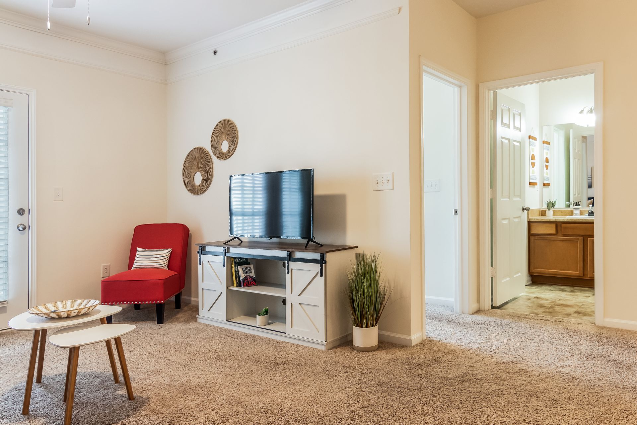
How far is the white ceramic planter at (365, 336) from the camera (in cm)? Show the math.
Edges: (365, 327), (365, 351)
Real size ≈ 15.4 cm
Apparent size = 351 − 327 = 24 px
Focal length ≈ 450 px
Distance from the camera = focal length × real size ÷ apparent size = 450 × 15.4 ÷ 24 = 288.8 cm
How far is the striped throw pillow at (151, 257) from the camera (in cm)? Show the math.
Edges: (134, 259), (169, 260)
Real size ≈ 31.4 cm
Apparent size = √((169 − 134)² + (260 − 259)²) = 35 px
Distance from the camera = focal length × real size ÷ apparent size = 450 × 31.4 ÷ 35 = 403.7 cm
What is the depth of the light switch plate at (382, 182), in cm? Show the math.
Edges: (372, 181), (393, 181)
Real size ≈ 14.7 cm
Apparent size = 393 − 372 = 21 px
Distance from the camera = focal length × real size ÷ apparent size = 450 × 14.7 ÷ 21 = 315.0 cm
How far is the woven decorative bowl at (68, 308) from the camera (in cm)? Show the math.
Edges: (28, 312), (100, 304)
Real size ≈ 35.2 cm
Apparent size = √((100 − 28)² + (312 − 304)²) = 72 px
Distance from the camera = focal length × real size ÷ apparent size = 450 × 35.2 ÷ 72 = 220.0 cm
